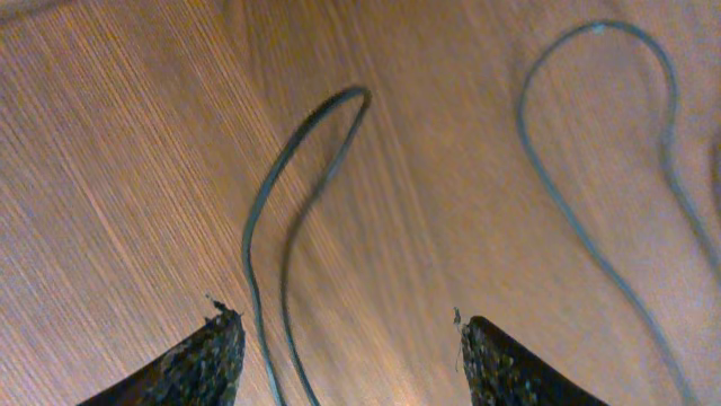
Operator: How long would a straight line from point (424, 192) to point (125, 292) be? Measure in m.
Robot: Approximately 0.169 m.
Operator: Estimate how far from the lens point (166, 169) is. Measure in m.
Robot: Somewhere near 0.186 m.
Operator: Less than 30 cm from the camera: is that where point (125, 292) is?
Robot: yes
